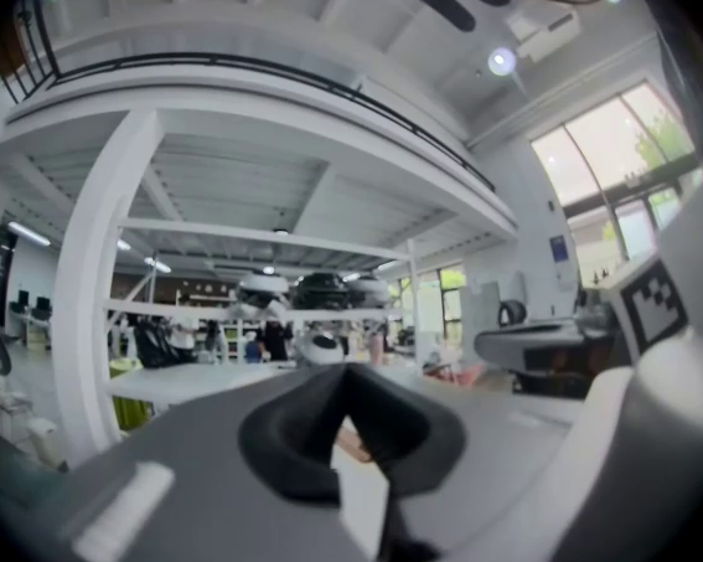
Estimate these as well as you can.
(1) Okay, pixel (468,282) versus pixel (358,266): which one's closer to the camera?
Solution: pixel (358,266)
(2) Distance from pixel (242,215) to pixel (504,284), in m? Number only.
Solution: 4.63
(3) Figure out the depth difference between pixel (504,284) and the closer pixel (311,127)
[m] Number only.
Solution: 1.94
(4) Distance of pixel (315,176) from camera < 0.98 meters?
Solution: no
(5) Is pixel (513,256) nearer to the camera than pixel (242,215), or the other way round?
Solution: pixel (242,215)
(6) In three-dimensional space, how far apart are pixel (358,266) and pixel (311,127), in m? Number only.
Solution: 1.18
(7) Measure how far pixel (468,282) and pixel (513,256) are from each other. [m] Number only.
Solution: 1.14
